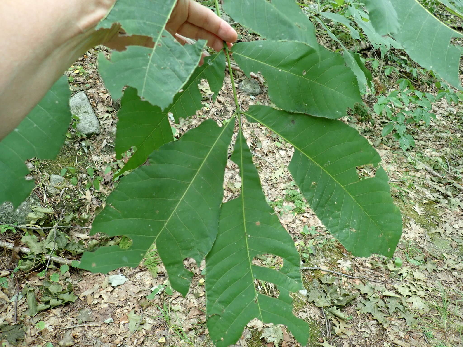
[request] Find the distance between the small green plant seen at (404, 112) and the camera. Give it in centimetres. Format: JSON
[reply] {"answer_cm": 195.8}
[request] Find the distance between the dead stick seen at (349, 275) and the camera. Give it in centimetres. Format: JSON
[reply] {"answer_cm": 151.7}
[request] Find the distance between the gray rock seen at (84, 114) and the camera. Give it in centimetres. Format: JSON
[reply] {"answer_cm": 152.2}
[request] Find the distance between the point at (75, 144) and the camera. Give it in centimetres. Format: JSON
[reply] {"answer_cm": 149.1}
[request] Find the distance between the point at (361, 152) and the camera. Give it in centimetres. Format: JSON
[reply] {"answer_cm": 75.7}
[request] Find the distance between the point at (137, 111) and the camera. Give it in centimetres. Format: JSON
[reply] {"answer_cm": 74.9}
